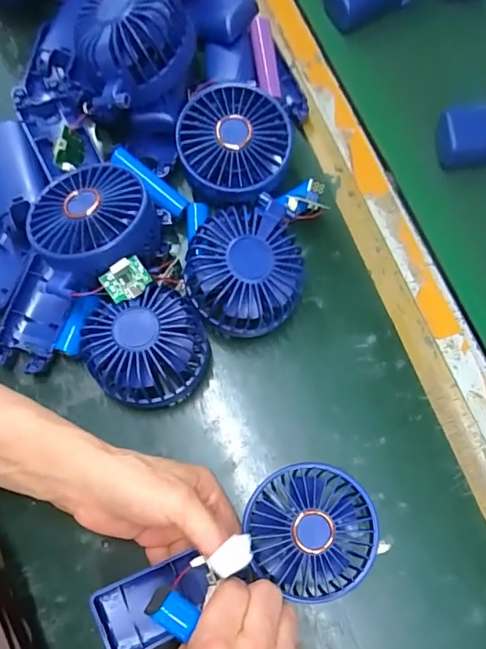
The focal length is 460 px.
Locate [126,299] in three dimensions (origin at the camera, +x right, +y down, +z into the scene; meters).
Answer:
(-0.080, -0.011, 0.342)

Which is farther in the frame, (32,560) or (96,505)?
(32,560)

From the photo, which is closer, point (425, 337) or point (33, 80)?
point (425, 337)

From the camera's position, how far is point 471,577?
0.285m

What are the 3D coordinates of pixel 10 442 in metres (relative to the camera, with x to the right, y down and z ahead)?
(-0.136, 0.073, 0.271)

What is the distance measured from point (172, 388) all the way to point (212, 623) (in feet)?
0.555

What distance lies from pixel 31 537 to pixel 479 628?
32.7 centimetres

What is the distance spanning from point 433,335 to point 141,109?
11.51 inches

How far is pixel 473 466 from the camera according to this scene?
0.315m

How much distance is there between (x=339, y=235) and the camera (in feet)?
1.328

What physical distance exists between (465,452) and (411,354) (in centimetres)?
8.5

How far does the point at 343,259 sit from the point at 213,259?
11.5 cm

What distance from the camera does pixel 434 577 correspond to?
0.945 feet

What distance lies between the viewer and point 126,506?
0.802 feet

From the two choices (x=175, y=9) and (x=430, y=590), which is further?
(x=175, y=9)

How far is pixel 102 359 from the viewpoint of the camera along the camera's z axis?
32.6 cm

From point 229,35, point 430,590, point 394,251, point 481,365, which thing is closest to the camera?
point 430,590

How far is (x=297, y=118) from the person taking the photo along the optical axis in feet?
1.487

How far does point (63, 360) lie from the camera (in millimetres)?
369

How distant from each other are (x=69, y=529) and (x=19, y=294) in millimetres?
187

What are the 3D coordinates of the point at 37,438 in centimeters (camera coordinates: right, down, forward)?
(-12.0, 7.0, 27.0)

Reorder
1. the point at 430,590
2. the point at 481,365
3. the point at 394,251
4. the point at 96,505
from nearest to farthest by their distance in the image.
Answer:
the point at 96,505
the point at 430,590
the point at 481,365
the point at 394,251

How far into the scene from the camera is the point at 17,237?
1.327ft
